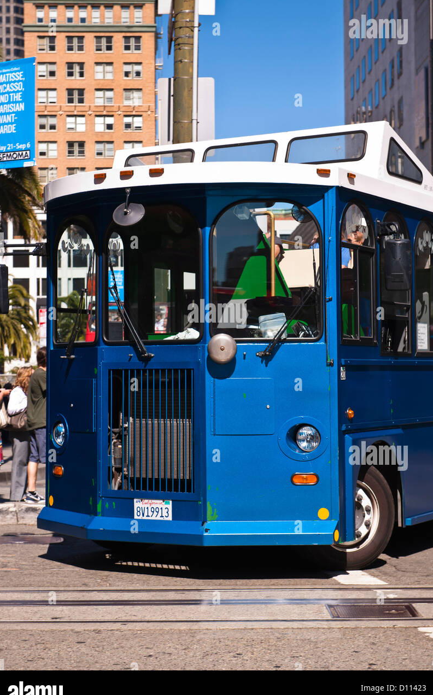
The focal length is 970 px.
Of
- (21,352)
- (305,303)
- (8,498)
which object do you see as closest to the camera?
(305,303)

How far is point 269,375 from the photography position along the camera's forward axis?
7.08 metres

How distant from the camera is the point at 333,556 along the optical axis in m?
7.48

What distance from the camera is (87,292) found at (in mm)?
7732

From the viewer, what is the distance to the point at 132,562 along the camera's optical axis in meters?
8.12

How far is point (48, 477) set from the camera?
8.03 metres

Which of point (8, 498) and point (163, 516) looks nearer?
point (163, 516)

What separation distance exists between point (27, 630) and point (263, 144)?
4538 mm

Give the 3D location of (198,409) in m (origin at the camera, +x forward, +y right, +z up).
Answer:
(7.13, -0.13, -0.45)

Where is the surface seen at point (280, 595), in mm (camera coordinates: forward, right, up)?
(6678, 436, -1701)

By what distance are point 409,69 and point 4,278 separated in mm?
59260

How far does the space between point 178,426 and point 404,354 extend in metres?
2.16

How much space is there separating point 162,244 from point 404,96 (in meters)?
60.4

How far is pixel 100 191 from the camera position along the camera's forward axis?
755cm

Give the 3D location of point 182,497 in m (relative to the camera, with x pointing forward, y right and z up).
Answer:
(7.13, -0.25, -1.10)

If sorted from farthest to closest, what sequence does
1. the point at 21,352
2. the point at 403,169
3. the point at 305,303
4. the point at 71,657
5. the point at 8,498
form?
the point at 21,352, the point at 8,498, the point at 403,169, the point at 305,303, the point at 71,657

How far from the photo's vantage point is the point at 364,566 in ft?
25.2

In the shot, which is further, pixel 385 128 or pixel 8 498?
pixel 8 498

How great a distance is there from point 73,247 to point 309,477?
2709mm

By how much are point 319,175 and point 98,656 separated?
3.82m

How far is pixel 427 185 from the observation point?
8.86 m

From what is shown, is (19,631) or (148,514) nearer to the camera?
(19,631)

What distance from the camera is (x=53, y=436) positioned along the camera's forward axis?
26.0 ft
